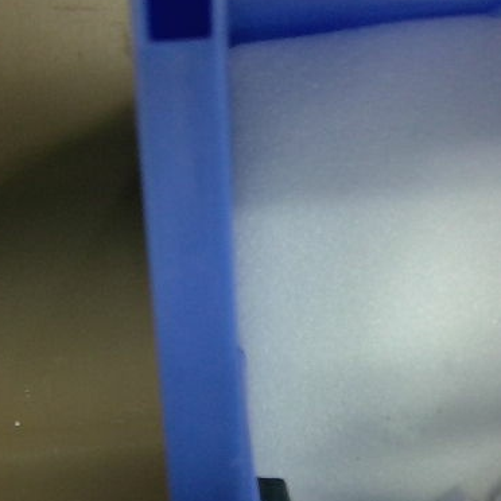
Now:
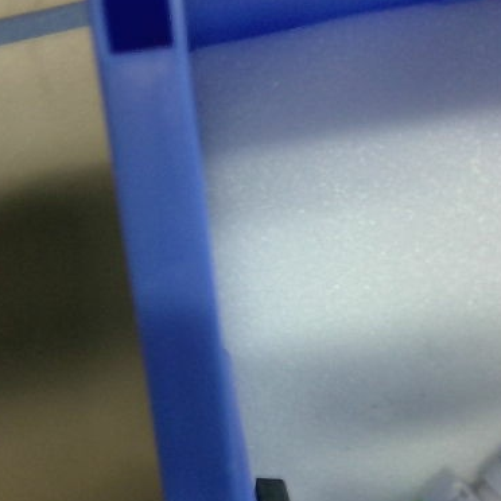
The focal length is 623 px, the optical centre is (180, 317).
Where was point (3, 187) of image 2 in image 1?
out of view
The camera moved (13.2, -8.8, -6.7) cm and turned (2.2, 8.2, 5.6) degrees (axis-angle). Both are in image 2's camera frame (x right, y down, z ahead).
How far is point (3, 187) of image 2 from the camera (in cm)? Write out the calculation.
In image 1: out of view, so can't triangulate
Depth by eye: about 26.8 cm
